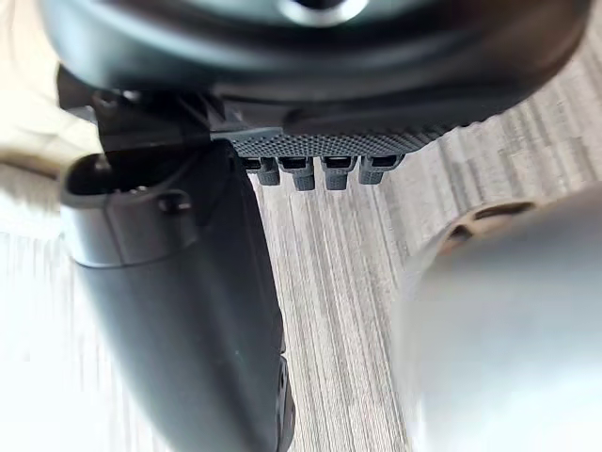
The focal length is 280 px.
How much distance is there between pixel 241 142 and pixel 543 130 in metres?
0.747

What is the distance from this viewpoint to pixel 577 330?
8.7 centimetres

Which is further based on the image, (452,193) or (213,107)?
(452,193)

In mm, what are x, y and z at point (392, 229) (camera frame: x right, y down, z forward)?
(207, -4, 684)

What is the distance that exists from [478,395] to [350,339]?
0.649 meters

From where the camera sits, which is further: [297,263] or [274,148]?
[297,263]

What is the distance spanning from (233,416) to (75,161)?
6.5 centimetres

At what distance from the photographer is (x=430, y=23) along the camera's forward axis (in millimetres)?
41

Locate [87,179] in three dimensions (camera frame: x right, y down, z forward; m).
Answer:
(-0.040, -0.009, 0.052)

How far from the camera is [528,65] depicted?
0.155 ft

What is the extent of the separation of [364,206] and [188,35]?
69.7 cm

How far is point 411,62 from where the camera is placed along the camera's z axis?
0.045m

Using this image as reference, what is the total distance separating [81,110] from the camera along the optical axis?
5.0 centimetres

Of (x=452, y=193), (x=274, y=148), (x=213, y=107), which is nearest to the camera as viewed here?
(x=213, y=107)

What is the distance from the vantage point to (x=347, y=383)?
677 mm

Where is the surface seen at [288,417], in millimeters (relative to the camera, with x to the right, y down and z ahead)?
(-6, 61, 93)

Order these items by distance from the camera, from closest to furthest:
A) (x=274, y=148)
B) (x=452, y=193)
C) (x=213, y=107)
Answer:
(x=213, y=107) → (x=274, y=148) → (x=452, y=193)

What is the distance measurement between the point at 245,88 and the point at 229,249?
0.030m

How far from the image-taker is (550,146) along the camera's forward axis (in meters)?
0.575

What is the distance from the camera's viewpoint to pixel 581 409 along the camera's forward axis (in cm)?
7.0

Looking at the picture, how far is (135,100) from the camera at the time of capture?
0.049 metres
